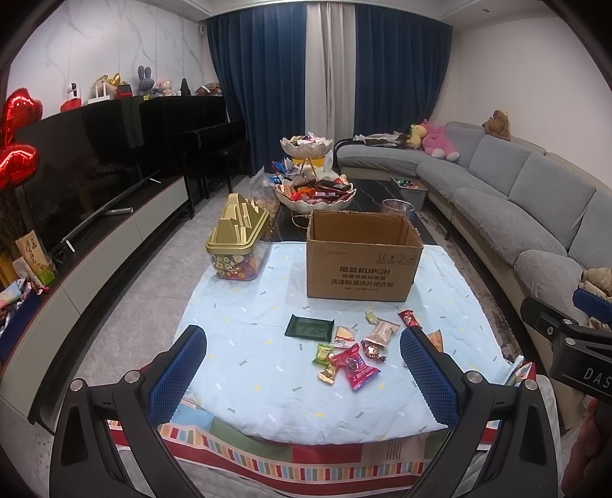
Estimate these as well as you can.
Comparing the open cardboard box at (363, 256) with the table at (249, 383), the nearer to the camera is the table.
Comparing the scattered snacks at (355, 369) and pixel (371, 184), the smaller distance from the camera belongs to the scattered snacks at (355, 369).
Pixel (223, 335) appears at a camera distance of seventeen inches.
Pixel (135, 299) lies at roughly forty-two inches from the camera.
